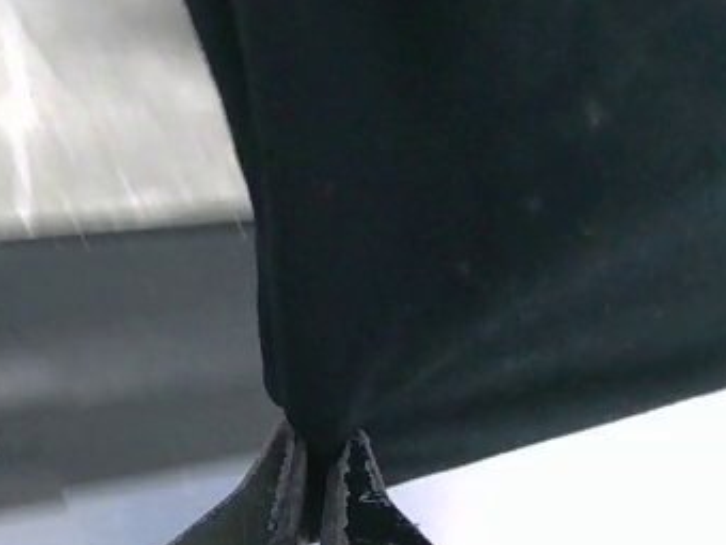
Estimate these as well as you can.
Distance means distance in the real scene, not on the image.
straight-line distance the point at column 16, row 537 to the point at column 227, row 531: 10.1 inches
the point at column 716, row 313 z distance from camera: 10.0 inches
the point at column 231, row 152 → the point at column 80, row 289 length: 2.3 inches
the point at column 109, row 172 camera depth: 8.2 inches
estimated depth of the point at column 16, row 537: 12.2 inches
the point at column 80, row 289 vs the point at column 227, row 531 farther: the point at column 80, row 289
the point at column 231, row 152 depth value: 8.6 inches
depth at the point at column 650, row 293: 9.5 inches
